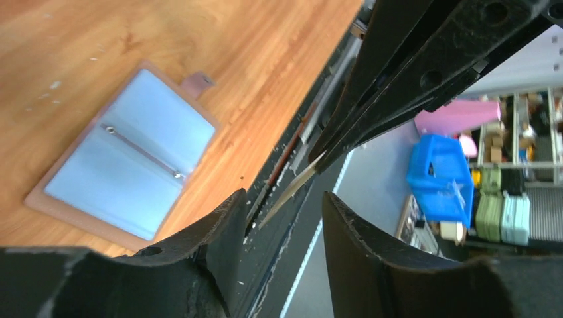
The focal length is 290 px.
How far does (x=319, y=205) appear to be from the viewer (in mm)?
470

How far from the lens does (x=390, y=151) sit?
27.50 inches

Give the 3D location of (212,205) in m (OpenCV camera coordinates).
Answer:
(-0.084, 0.050, 0.328)

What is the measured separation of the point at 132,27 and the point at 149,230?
0.19m

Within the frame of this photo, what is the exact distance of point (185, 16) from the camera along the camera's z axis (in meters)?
0.31

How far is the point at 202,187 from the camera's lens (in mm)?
318

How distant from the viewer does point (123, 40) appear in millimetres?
263

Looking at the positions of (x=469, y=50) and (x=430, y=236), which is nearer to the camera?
(x=469, y=50)

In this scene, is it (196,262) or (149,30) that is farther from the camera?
(149,30)

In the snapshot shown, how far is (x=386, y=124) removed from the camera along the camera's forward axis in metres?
0.18

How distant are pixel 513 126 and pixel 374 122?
516.9cm

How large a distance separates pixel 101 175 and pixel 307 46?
0.36 m

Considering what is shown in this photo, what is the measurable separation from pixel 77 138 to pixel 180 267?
238 millimetres

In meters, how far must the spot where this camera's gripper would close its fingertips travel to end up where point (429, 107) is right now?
0.11

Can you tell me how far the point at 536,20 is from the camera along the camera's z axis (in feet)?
0.38

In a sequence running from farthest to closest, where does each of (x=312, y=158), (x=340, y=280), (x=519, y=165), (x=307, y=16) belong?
(x=519, y=165) > (x=307, y=16) > (x=312, y=158) > (x=340, y=280)

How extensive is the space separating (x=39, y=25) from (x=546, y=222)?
190.97 inches

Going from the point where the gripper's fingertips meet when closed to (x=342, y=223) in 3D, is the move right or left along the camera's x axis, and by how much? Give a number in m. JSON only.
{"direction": "right", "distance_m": 0.020}

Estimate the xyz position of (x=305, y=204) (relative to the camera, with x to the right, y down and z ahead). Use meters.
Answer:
(0.028, 0.066, 0.444)

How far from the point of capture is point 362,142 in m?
0.18

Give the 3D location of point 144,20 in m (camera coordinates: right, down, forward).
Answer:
(-0.139, -0.139, 0.278)

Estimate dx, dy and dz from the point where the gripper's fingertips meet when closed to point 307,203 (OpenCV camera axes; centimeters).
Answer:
(3.3, 4.8, 29.9)

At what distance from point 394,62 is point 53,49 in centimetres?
25.6

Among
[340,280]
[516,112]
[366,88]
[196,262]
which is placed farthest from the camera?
[516,112]

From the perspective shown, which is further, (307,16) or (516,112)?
(516,112)

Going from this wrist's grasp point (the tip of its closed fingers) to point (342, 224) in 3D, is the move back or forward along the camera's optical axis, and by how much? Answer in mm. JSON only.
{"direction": "back", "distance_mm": 52}

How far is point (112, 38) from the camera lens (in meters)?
0.26
